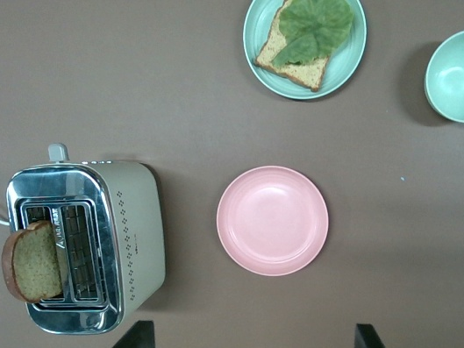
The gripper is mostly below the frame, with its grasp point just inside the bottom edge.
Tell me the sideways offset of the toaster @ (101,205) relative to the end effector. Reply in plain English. The left-right offset of the toaster @ (101,205) with respect to the end effector is 0.228 meters left.
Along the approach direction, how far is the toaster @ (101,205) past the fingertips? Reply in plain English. The approach depth from the fingertips to the toaster @ (101,205) is about 0.299 meters.
